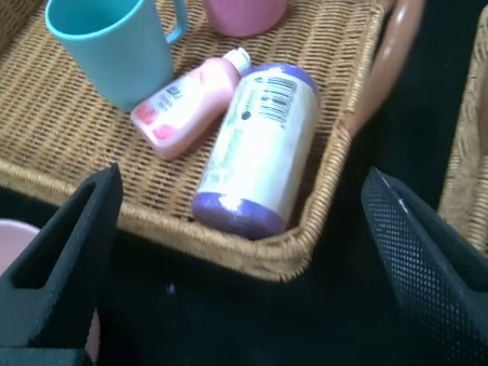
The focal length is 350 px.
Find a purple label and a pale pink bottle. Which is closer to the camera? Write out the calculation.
Purple label: at (262, 145), depth ≈ 22.2 cm
Pale pink bottle: at (191, 96), depth ≈ 27.8 cm
Depths: 22.2 < 27.8
Closer: purple label
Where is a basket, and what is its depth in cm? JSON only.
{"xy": [1, 139], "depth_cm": 34.2}
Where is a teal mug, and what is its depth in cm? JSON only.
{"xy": [106, 42], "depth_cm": 23.6}
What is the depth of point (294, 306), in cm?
24.1
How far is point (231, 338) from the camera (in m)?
0.24
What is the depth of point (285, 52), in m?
0.32
